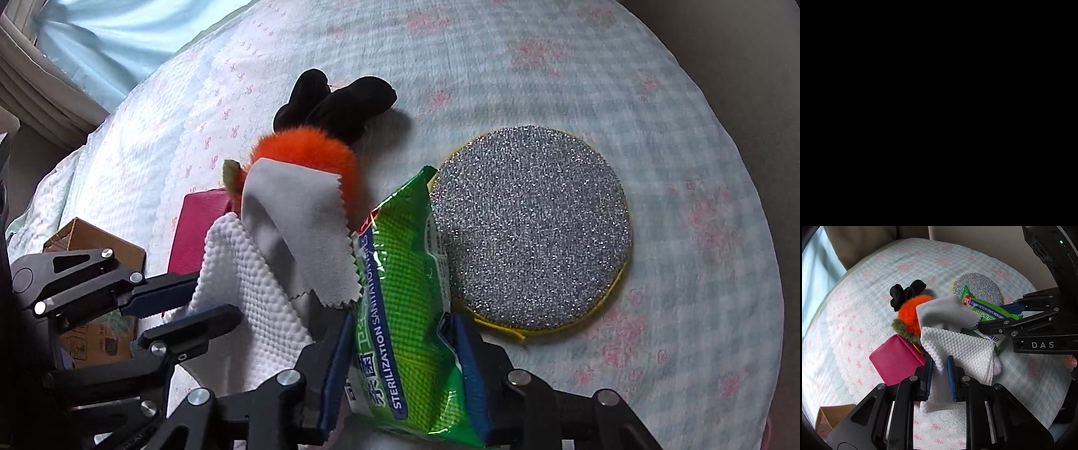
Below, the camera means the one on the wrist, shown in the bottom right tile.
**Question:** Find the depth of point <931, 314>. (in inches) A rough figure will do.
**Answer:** 5 inches.

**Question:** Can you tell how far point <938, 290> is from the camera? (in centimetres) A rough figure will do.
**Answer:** 21 centimetres.

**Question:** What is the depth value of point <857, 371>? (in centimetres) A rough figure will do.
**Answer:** 16 centimetres.

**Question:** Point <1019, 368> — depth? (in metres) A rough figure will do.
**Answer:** 0.14 metres.

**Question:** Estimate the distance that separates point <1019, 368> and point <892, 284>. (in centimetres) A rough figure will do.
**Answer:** 33 centimetres.

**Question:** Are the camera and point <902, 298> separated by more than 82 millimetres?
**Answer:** Yes.

